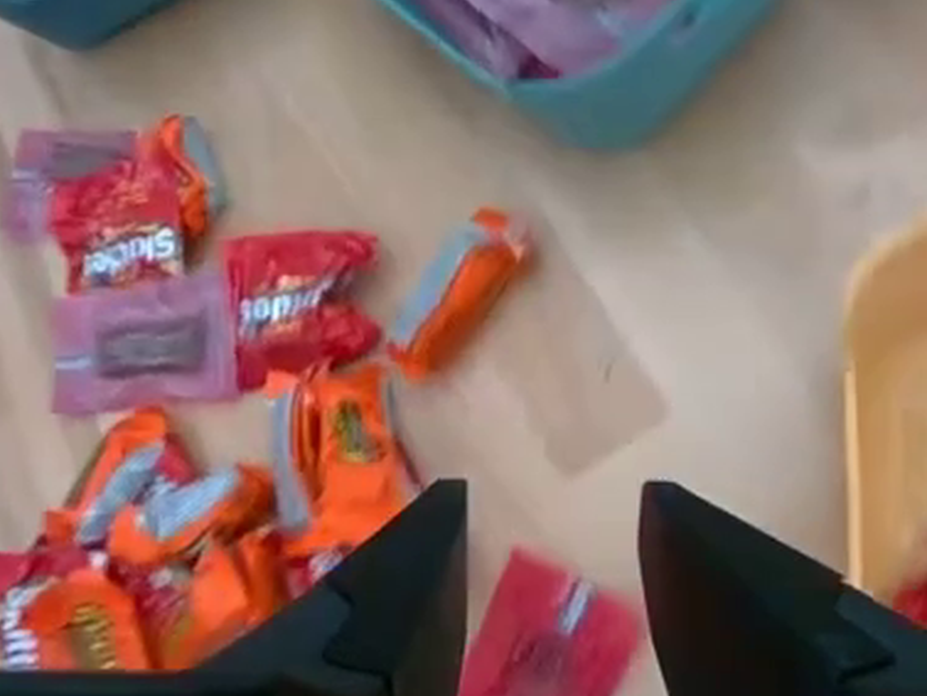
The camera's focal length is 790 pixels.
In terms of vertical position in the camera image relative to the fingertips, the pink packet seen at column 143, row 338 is further up.
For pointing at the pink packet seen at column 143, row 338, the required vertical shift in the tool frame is down.
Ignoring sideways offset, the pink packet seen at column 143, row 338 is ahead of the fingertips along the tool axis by 0.267 m.
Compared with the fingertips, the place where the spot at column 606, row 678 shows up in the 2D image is lower.
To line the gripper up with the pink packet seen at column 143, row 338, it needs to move 0.177 m to the left.
